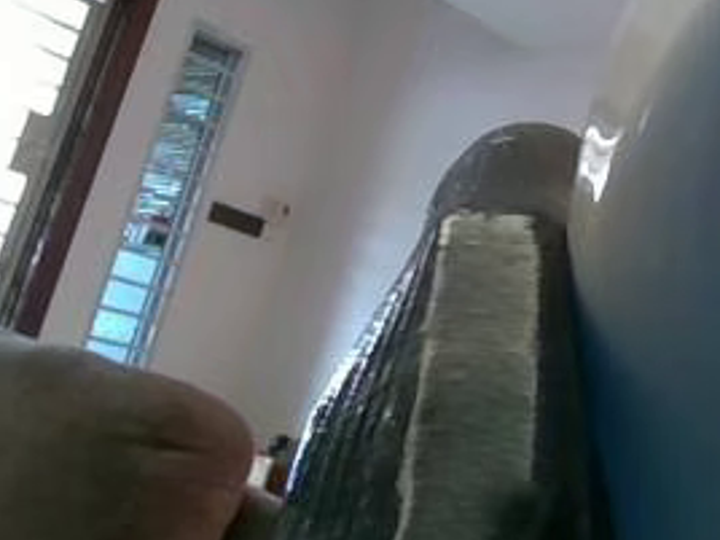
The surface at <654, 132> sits 6.4 cm from the camera.
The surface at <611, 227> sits 6.7 cm from the camera.
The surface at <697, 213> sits 6.3 cm from the camera.
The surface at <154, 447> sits 99.2 cm from the camera.
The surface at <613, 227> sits 6.7 cm from the camera.
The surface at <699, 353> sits 6.4 cm from the camera.
